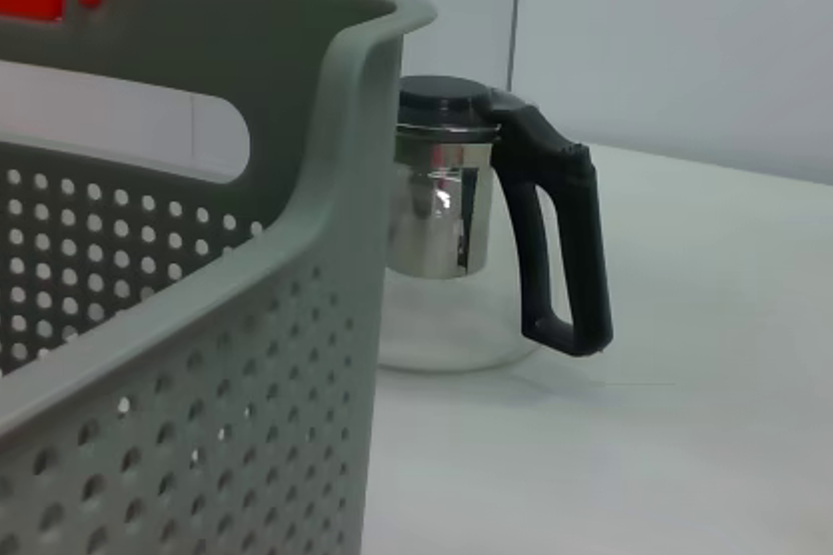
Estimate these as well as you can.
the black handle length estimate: 4.4 inches.
